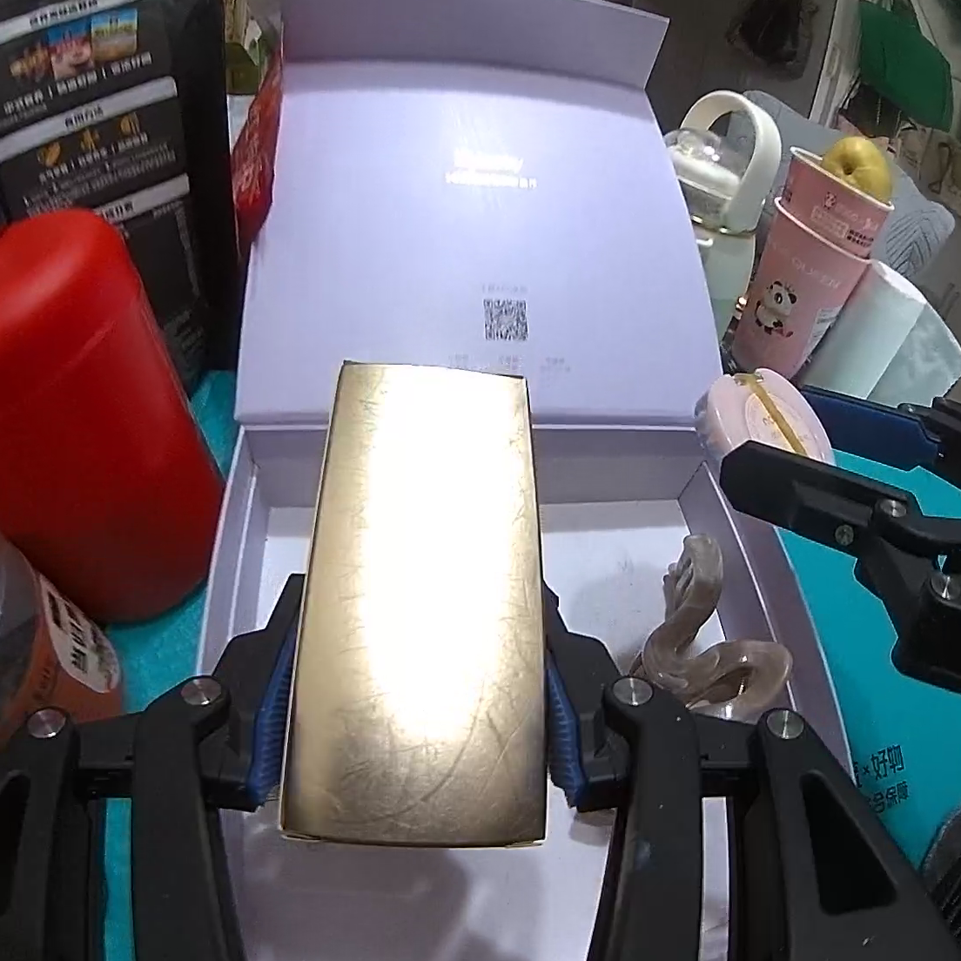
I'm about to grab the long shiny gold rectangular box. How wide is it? 44 millimeters.
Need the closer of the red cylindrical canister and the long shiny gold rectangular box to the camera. The long shiny gold rectangular box.
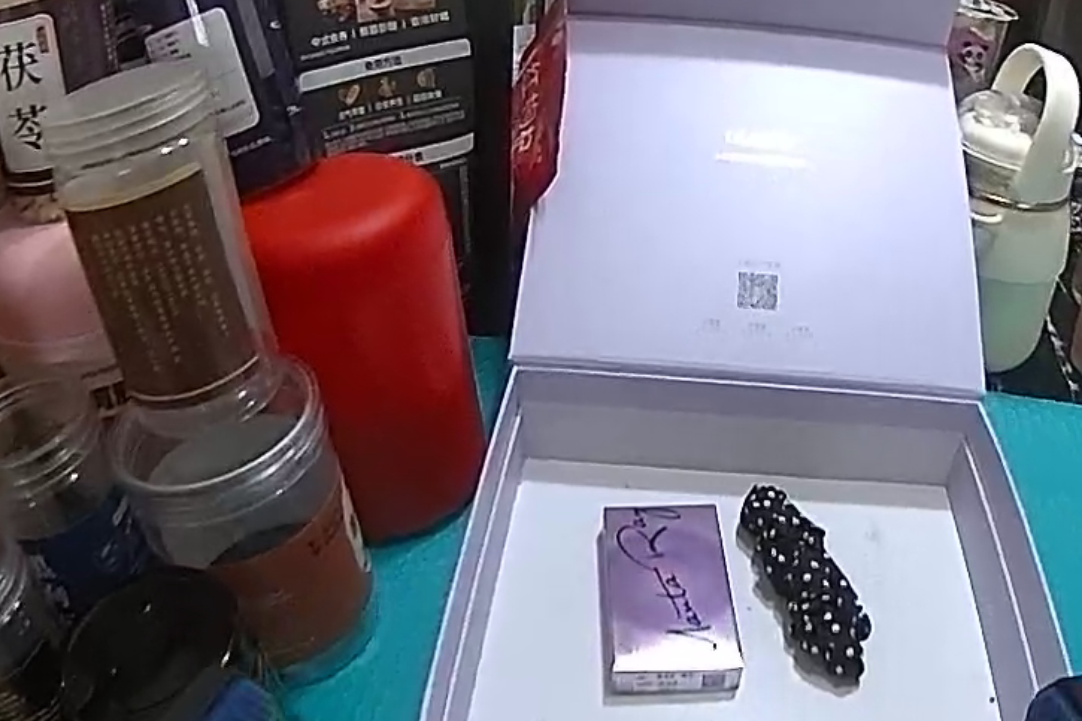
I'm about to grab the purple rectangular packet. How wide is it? 54 millimeters.
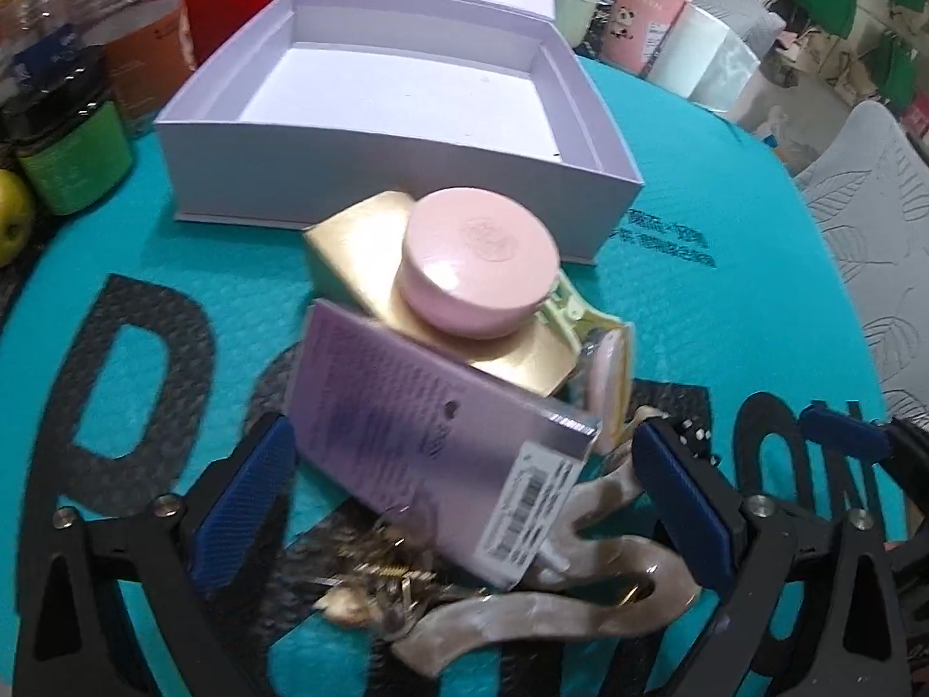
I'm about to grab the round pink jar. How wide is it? 47 millimeters.
